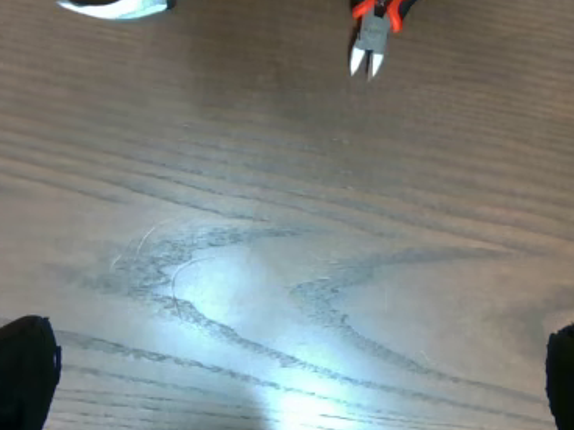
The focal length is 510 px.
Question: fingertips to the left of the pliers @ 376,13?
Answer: yes

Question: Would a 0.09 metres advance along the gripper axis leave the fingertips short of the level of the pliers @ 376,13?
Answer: yes

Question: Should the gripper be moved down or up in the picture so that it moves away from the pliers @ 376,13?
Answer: down

